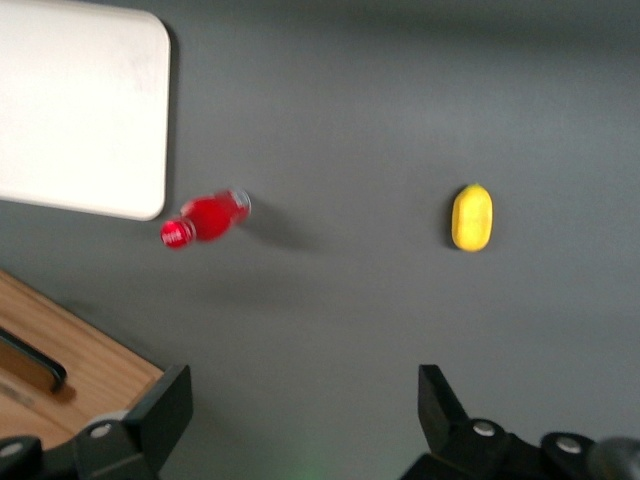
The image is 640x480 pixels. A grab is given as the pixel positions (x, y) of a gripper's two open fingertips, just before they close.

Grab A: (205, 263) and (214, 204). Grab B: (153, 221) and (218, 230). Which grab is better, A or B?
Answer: B

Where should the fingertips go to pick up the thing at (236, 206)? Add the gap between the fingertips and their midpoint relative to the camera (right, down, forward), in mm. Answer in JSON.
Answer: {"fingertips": [[179, 203], [204, 246]], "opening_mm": 49, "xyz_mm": [-134, -15, 390]}

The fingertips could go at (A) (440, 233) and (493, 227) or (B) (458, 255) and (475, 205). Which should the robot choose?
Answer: A

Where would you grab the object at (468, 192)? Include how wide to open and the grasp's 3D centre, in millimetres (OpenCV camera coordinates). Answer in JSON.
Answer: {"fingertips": [[441, 232], [493, 199]], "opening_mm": 78, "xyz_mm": [187, -32, 505]}

